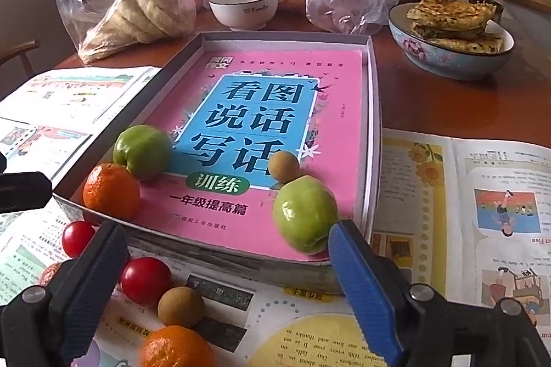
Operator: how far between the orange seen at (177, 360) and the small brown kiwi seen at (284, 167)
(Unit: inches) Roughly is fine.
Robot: 6
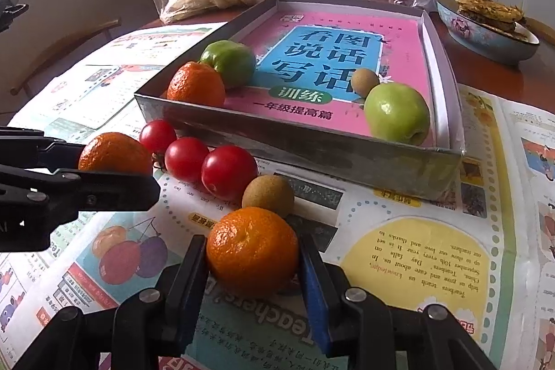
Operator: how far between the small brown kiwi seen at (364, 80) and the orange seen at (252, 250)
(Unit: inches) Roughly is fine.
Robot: 6
